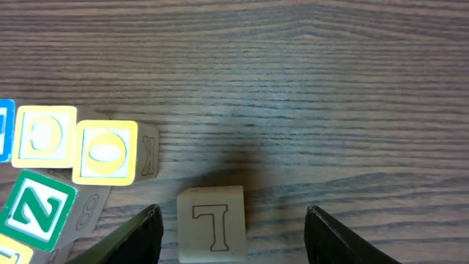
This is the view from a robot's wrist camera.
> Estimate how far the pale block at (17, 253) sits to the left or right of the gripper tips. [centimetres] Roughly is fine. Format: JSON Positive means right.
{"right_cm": -10}
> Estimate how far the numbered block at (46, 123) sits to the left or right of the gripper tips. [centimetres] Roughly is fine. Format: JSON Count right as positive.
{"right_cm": -9}
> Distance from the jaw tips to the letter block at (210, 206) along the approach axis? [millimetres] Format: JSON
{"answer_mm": 10}
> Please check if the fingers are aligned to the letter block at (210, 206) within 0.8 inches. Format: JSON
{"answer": true}
